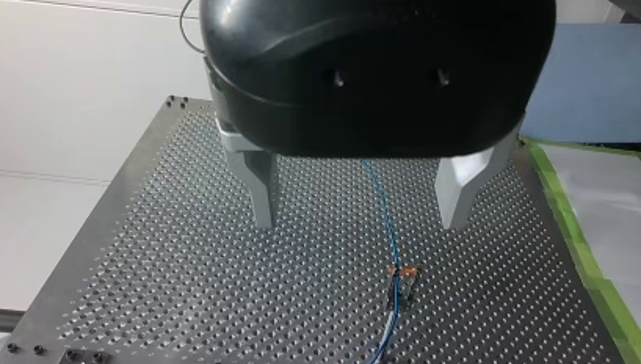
| straight-line distance the spot at pixel <558, 79> to the spot at pixel <41, 132> (m) | 1.71 |
| camera proximity the spot at pixel <135, 33> vs the spot at pixel <137, 225> | spot at pixel <137, 225> |
| distance camera to the spot at pixel <558, 79> (m) | 1.23 |
| the spot at pixel <315, 289> depth (from camera) (m) | 0.68 |
